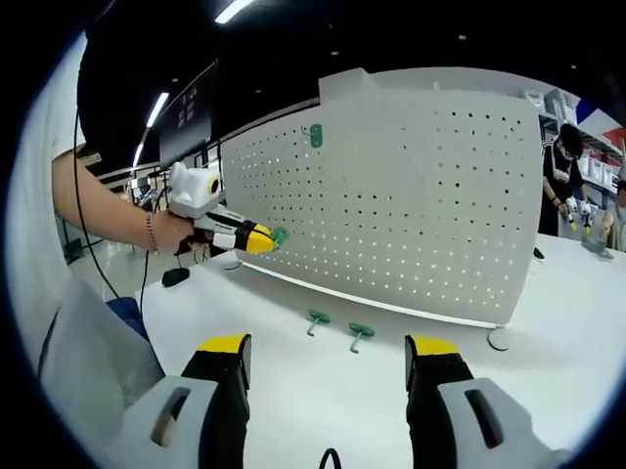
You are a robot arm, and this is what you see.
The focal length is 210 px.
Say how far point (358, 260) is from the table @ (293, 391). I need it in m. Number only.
0.245

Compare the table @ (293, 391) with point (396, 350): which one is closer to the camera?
table @ (293, 391)

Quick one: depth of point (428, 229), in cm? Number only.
28.3

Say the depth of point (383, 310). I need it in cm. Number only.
36.1

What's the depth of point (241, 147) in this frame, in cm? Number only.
45.9

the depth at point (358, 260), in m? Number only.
0.370

